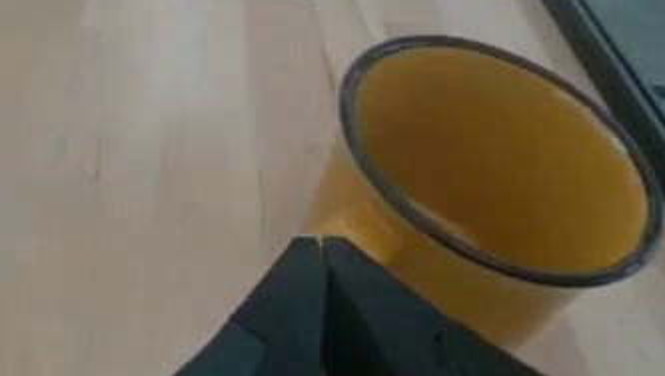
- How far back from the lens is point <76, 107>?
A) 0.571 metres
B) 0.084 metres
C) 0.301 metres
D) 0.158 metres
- C
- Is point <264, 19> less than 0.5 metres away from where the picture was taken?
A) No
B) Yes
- B
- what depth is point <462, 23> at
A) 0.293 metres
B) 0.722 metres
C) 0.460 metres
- C
